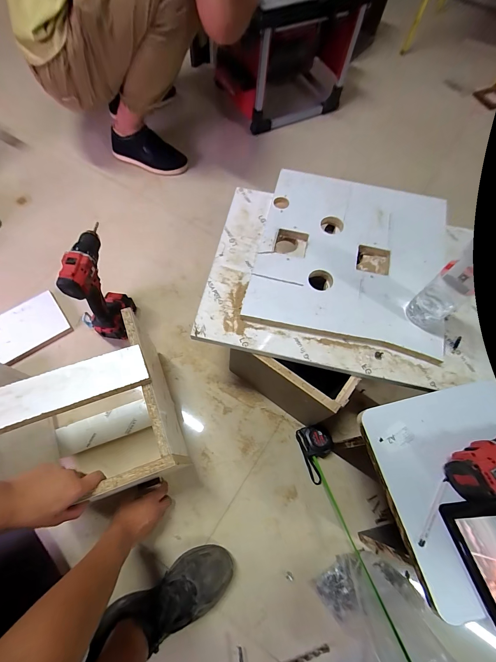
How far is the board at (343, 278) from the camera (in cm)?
59.1
